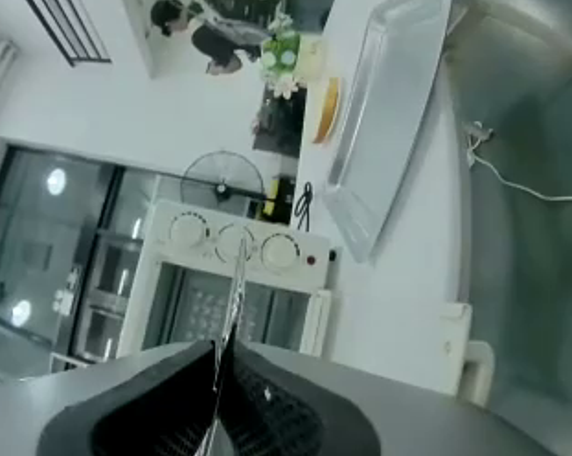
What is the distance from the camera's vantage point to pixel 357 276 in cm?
34.4

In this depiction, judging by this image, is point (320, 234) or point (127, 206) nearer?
point (320, 234)

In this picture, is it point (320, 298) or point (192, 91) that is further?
point (192, 91)

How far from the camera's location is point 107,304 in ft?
9.451

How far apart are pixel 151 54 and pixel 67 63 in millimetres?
1352

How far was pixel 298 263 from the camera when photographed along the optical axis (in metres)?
0.377

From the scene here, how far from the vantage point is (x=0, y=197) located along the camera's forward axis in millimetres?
2676

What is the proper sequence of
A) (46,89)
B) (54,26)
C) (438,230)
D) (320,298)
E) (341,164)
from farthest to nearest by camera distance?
(46,89)
(54,26)
(341,164)
(320,298)
(438,230)

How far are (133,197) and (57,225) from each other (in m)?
1.140

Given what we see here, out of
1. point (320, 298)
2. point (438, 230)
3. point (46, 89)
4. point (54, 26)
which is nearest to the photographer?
point (438, 230)

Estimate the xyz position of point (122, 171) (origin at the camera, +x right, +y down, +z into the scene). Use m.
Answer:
(-2.081, -0.722, 3.122)

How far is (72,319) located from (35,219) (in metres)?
1.474

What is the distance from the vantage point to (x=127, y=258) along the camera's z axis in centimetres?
300.4

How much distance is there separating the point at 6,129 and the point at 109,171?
69.96 inches

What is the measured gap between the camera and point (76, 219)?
2.932 meters

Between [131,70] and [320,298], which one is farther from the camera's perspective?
[131,70]

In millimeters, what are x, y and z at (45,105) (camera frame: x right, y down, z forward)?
(-3203, -1683, 2673)

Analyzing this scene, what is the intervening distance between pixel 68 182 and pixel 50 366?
2.499m

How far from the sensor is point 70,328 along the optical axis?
268.8cm

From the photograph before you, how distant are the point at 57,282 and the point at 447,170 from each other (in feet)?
13.127

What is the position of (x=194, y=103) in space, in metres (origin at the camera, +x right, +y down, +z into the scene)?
(-1.095, -1.554, 3.126)

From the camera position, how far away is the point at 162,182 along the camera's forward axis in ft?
10.537

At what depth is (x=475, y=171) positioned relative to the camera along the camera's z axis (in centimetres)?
21.9
